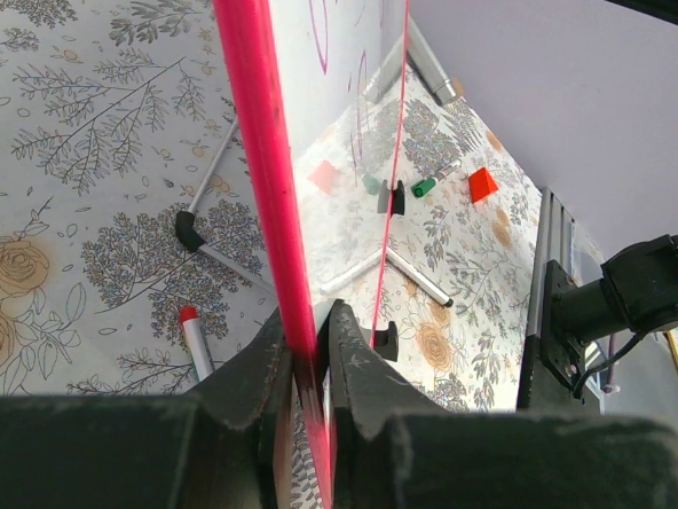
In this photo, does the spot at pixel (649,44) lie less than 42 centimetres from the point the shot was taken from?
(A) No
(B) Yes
A
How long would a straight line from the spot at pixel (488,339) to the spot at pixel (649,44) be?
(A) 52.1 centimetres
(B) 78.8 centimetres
A
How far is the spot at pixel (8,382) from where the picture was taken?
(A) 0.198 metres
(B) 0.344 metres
A
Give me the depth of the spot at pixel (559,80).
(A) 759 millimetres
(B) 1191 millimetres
A
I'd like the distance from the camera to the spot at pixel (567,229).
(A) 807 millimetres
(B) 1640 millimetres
A
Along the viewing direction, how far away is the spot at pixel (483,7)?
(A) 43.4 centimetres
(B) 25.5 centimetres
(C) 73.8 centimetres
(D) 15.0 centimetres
C
